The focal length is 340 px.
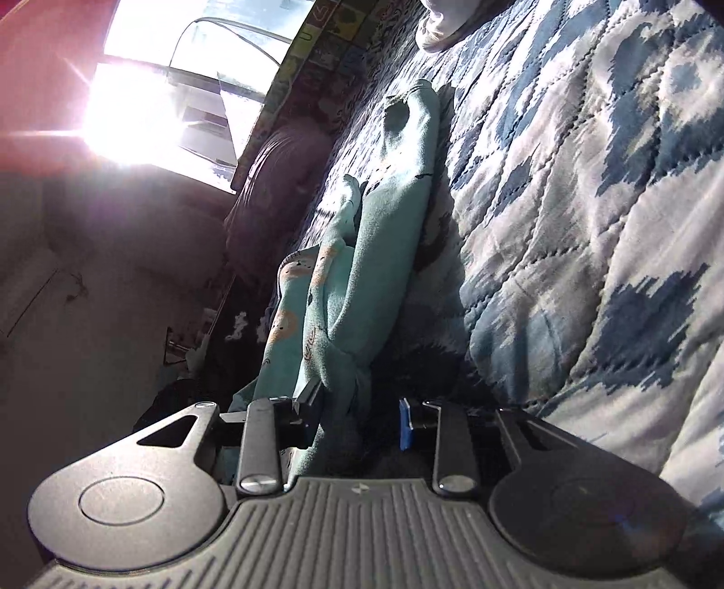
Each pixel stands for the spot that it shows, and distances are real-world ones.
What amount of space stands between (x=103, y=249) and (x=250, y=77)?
1.705 metres

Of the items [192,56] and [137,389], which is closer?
[192,56]

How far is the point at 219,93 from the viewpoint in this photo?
1.437 meters

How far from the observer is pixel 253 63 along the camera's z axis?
1.298m

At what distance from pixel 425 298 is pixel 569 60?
14.6 cm

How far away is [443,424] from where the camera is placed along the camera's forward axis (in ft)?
0.260

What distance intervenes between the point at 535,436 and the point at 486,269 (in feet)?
0.255

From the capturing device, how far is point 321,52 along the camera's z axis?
1.268 meters

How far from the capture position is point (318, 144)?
3.930 ft

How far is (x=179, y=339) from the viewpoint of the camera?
74.10 inches

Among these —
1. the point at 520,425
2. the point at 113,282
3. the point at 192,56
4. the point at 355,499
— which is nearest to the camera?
the point at 355,499

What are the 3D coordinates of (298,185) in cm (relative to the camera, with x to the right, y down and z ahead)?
(-23.0, -45.7, 121.6)

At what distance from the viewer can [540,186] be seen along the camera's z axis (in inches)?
4.39

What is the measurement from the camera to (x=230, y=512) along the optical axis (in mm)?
48

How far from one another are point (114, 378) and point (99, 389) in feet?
0.423

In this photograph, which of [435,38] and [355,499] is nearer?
[355,499]

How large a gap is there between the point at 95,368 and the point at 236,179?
1.468m

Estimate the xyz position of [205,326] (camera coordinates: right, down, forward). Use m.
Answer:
(-0.947, 0.130, 1.937)

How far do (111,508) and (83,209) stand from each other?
2.746 metres

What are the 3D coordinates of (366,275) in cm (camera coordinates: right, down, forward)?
(0.4, -1.5, 16.7)

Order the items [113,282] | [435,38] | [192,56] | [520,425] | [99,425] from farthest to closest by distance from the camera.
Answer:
1. [113,282]
2. [99,425]
3. [192,56]
4. [435,38]
5. [520,425]

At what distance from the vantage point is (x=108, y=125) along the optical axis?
145.9 cm

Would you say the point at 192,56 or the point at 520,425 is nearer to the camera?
the point at 520,425
